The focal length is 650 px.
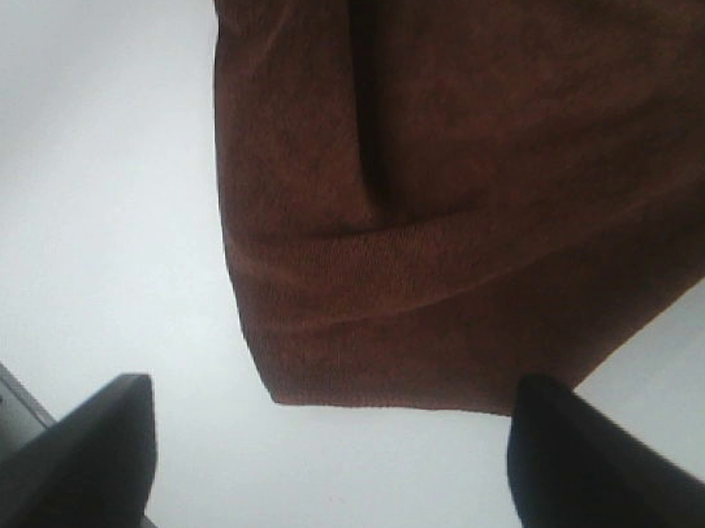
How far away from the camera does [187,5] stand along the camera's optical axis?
0.734 feet

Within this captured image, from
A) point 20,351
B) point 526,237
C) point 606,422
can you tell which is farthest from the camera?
point 20,351

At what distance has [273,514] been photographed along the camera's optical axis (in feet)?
0.758

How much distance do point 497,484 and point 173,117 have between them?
16.5cm

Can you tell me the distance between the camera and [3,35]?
244 millimetres

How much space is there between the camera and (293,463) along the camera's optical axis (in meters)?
0.228

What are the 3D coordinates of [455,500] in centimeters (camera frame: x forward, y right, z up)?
(21.4, 3.3, -7.6)

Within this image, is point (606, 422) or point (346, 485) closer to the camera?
point (606, 422)

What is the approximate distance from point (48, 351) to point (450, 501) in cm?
15.9

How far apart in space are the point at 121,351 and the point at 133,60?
10.7 centimetres

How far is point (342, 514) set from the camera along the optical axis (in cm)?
22.4

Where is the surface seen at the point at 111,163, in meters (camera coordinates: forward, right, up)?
(0.237, -0.089, 0.037)

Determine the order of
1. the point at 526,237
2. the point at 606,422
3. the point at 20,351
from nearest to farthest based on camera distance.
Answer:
the point at 606,422 → the point at 526,237 → the point at 20,351

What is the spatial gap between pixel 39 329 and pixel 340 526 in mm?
136

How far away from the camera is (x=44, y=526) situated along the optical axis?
0.077 m

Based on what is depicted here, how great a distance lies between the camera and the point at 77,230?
243mm

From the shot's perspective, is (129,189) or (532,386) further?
(129,189)

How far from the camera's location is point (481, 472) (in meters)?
0.211

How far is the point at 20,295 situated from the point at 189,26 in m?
0.123

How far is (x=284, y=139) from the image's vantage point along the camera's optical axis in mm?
188

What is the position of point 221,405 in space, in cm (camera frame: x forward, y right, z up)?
(23.3, -4.7, -5.1)

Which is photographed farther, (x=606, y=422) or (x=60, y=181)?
(x=60, y=181)

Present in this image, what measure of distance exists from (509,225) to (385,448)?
86 mm
